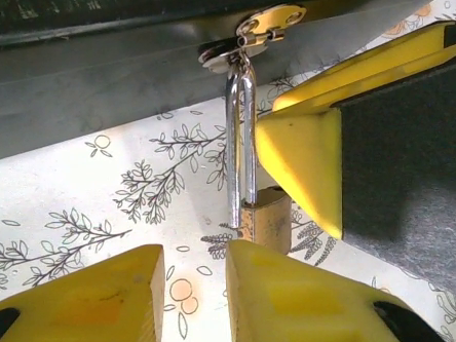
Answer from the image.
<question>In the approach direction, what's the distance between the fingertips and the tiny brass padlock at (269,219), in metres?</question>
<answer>0.047</answer>
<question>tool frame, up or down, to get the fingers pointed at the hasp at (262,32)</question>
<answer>up</answer>
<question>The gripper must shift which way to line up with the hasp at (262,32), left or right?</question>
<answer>right</answer>
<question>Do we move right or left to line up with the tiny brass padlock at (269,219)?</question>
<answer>right</answer>
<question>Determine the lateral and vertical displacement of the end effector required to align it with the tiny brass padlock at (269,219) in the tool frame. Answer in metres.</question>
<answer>right 0.028; down 0.027</answer>
